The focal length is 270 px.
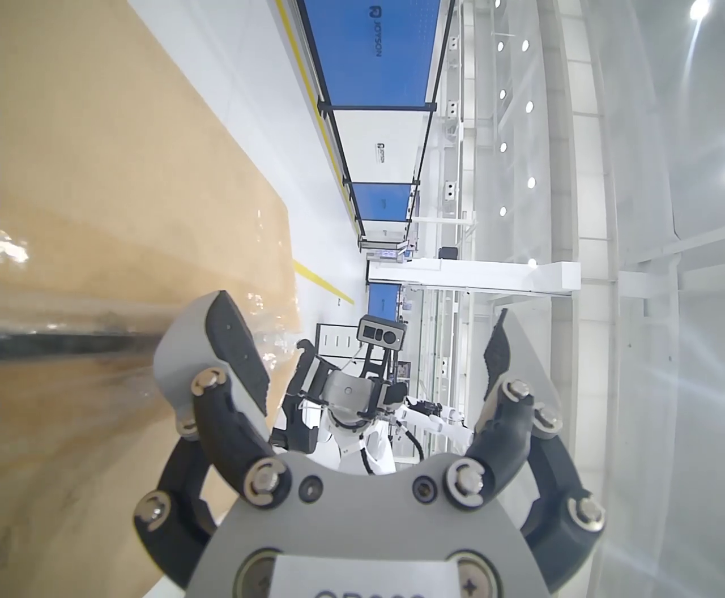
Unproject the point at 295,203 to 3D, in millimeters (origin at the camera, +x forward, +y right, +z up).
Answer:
(2287, -618, 815)

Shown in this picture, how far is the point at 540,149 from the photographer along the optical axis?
503.9 cm

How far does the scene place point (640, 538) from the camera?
3216 mm

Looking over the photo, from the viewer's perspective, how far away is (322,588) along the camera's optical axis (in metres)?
0.04

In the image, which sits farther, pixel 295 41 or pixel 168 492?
pixel 295 41

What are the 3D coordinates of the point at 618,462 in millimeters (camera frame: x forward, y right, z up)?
(3894, 3907, -2572)

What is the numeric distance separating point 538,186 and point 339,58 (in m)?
4.70

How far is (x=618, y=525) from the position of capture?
3.66 metres

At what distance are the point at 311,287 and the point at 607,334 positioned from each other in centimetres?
481.7

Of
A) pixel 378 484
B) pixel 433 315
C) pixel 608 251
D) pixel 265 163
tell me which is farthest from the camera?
pixel 433 315

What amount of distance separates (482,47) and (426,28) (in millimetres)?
5448

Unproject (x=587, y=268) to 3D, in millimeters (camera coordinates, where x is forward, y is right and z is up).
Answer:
(4180, 3481, 492)

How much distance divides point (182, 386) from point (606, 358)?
588.1 cm

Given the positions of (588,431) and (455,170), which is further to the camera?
(455,170)

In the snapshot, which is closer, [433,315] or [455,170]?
[455,170]

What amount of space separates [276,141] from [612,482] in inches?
252.66

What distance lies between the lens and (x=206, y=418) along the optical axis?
0.231 feet

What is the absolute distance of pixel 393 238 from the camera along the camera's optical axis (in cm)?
555.8

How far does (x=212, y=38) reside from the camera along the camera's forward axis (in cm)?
114.0

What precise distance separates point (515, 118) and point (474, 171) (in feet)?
4.11

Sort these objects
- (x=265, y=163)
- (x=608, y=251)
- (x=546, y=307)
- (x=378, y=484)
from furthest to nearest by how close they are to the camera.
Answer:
(x=546, y=307), (x=608, y=251), (x=265, y=163), (x=378, y=484)

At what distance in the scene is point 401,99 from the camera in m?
2.46

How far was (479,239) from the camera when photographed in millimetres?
6130
